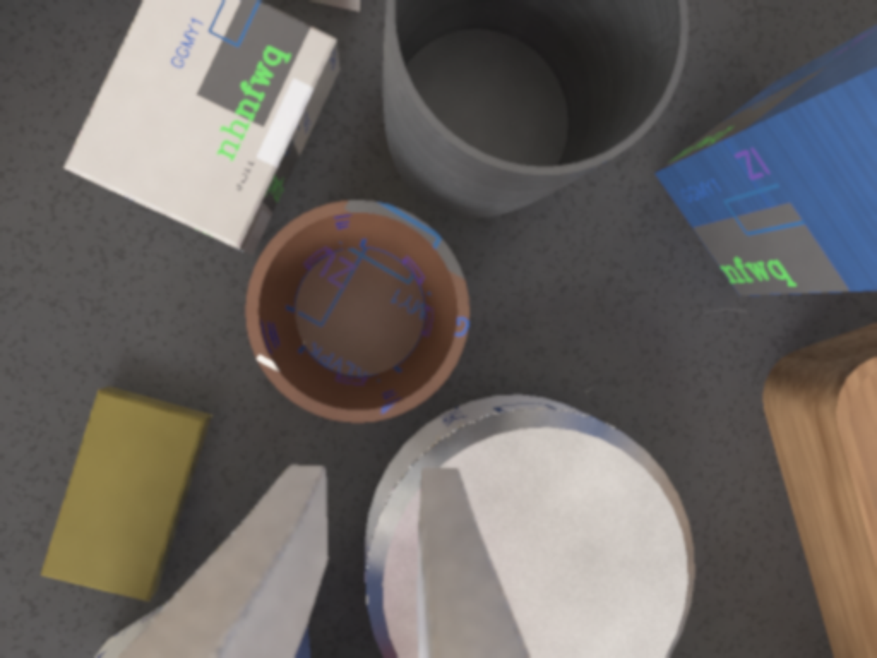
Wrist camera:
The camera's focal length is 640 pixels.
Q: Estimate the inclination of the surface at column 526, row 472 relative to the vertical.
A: 90°.
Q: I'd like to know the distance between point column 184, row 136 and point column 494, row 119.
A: 8.2 centimetres.
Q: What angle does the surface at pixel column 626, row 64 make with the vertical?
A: 1°.
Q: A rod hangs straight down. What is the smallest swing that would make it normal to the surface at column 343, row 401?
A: 81°.
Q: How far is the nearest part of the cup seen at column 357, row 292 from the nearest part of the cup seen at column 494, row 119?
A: 1.0 centimetres.
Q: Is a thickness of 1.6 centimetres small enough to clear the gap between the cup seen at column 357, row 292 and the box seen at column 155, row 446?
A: Yes.
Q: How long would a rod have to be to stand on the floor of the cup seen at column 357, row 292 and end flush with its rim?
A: 3.1 centimetres.
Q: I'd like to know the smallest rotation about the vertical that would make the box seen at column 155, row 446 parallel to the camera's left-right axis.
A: 73°.
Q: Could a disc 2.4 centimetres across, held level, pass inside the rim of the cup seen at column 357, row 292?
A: Yes.
